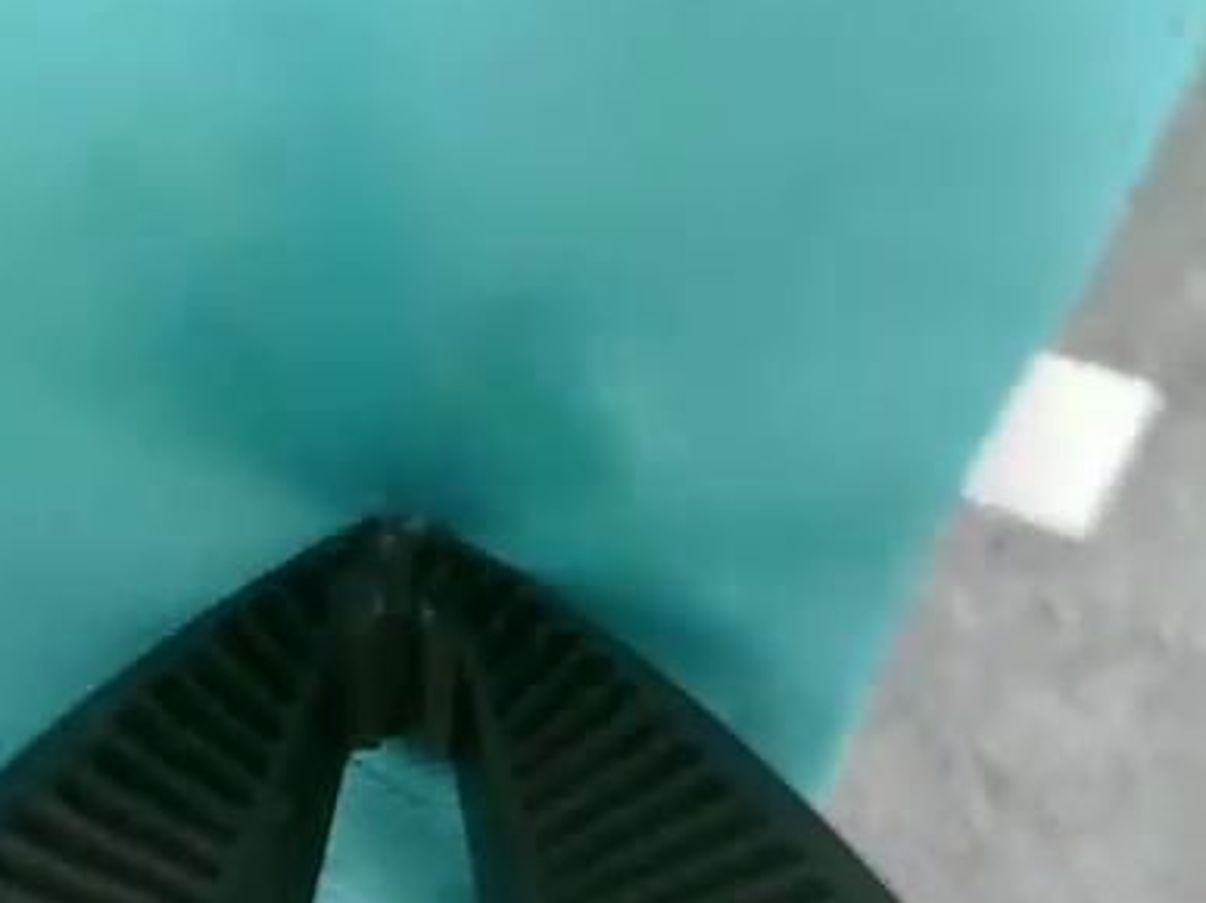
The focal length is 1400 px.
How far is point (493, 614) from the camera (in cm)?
11.7
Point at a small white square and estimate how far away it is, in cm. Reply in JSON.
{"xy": [1064, 440], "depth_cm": 16.0}
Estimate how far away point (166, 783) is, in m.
0.095
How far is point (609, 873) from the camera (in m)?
0.090
